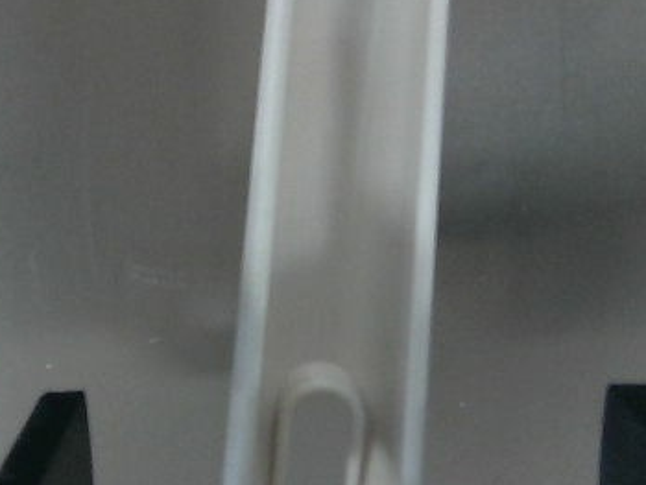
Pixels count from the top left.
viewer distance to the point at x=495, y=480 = 23.8 cm
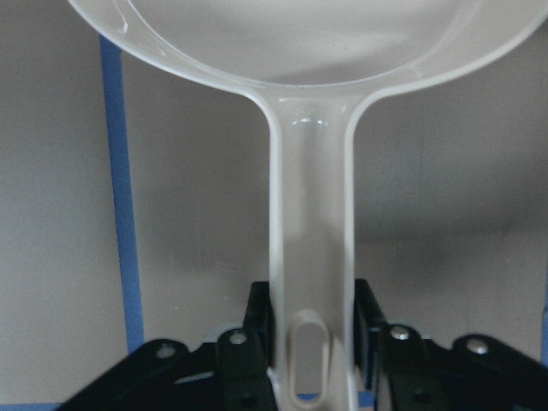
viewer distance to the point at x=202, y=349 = 10.6 cm
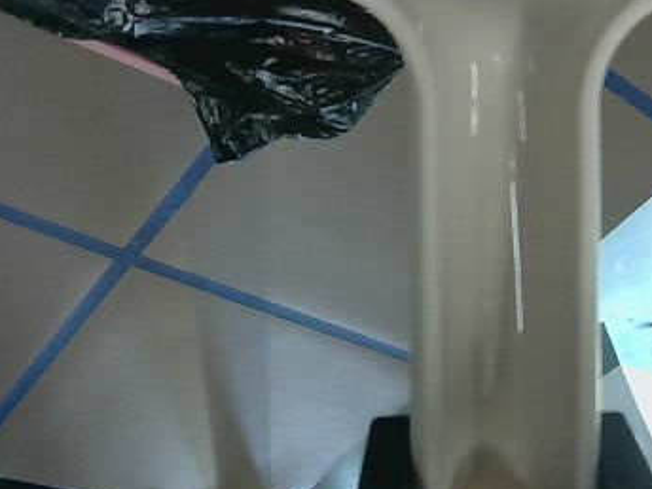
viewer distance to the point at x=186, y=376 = 59.6 cm
